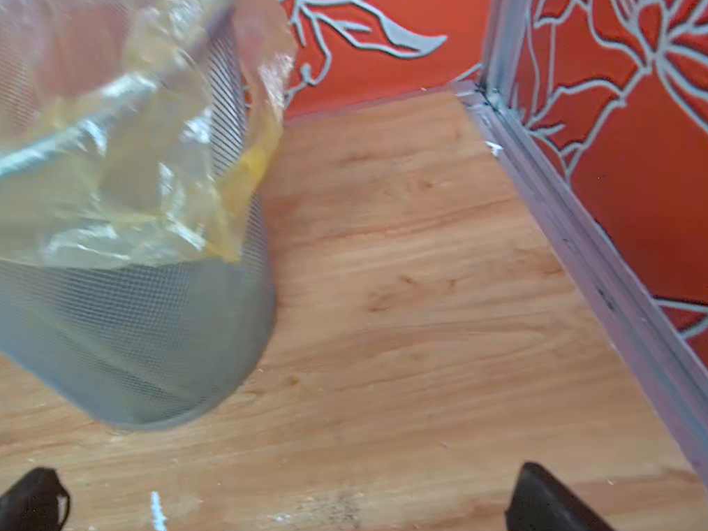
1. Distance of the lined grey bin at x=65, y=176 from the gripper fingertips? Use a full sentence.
Right now, the lined grey bin is 139 mm from the gripper tips.
